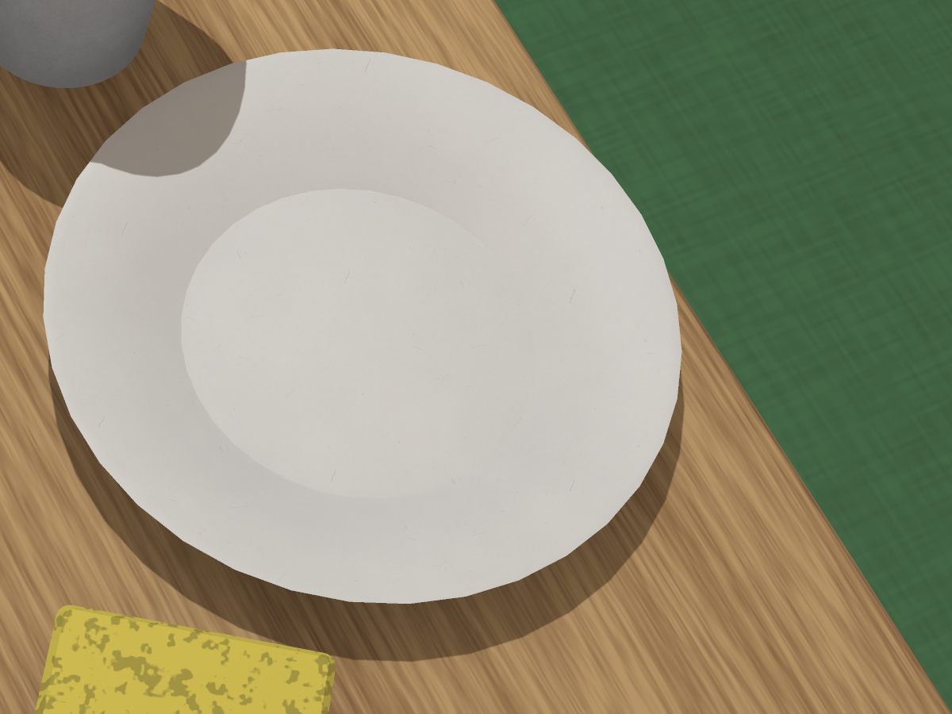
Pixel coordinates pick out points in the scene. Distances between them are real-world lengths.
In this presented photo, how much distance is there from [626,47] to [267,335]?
3.563 feet

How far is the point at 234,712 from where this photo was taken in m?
0.682

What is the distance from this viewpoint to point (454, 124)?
79.8cm

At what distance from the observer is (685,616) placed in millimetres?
748

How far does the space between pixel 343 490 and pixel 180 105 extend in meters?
0.121

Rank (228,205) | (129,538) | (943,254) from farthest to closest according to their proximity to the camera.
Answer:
(943,254) > (228,205) > (129,538)

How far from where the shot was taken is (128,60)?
0.801 meters

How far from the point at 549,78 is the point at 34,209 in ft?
3.428

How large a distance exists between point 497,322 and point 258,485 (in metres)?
0.088

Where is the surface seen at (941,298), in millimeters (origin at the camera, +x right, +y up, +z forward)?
(294, 37, 1766)

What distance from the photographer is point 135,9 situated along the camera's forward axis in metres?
0.773

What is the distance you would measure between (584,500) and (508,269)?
8.1 centimetres

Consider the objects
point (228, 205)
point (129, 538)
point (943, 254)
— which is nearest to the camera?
point (129, 538)

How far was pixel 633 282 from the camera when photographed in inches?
30.69

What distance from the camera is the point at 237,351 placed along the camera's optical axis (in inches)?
29.87

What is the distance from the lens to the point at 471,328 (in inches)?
30.57

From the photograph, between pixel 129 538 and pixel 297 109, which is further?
pixel 297 109

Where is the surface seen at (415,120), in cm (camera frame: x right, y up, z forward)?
(-1.7, 6.7, 79.7)

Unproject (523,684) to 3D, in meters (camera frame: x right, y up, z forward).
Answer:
(0.013, -0.085, 0.729)

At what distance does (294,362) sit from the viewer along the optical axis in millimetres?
760

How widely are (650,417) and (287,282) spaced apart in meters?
0.107
